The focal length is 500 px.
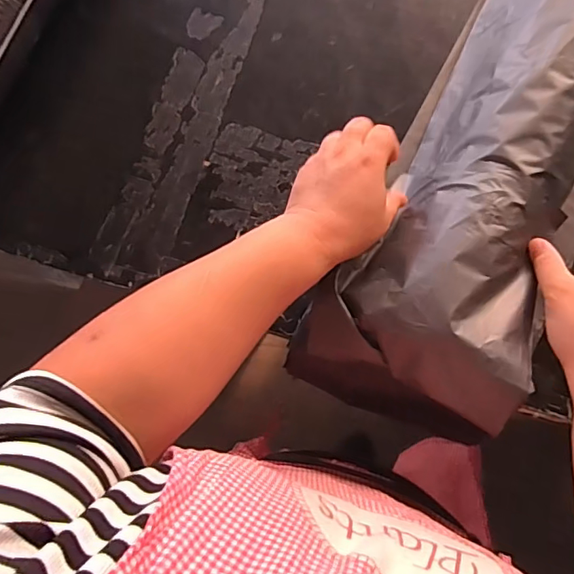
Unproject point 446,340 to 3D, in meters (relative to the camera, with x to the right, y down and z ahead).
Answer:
(0.124, 0.038, 0.375)

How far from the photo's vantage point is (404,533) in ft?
1.010

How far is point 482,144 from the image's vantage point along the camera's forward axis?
417 mm

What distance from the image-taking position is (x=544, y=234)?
0.410 m

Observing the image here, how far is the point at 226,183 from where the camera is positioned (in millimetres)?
541

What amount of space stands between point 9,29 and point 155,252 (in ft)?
0.928

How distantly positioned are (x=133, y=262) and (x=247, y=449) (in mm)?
239

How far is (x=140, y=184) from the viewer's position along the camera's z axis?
54.9 cm

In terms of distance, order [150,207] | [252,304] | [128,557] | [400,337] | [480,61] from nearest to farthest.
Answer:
1. [128,557]
2. [252,304]
3. [400,337]
4. [480,61]
5. [150,207]

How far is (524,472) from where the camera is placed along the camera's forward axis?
2.051ft

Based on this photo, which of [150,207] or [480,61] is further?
[150,207]

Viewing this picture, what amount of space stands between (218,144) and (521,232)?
0.333 m

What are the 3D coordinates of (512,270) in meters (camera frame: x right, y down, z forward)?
(0.188, -0.016, 0.396)

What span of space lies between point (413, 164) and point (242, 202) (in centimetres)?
18.7

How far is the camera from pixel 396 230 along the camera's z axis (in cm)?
44.1

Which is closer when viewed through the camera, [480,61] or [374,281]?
[374,281]

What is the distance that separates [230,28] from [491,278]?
424mm

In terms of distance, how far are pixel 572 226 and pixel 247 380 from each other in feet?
3.228

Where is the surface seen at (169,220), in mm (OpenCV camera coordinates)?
(-123, -76, 540)

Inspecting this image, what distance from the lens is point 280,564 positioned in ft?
0.795

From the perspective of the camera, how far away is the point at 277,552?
0.816ft

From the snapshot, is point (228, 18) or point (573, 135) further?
point (228, 18)

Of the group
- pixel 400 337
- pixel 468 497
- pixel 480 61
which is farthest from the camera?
pixel 468 497
